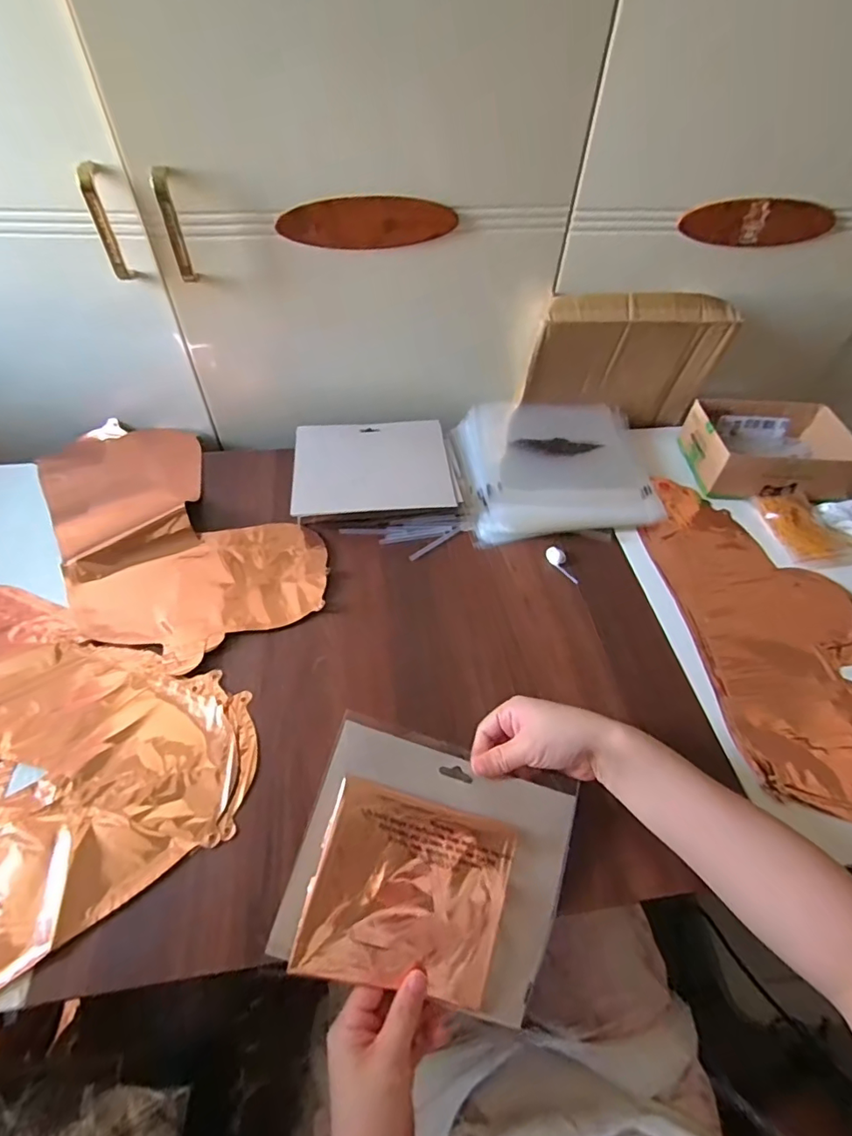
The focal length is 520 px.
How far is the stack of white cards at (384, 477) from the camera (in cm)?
66.4
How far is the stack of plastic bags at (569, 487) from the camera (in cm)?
68.5
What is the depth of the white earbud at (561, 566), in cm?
59.7
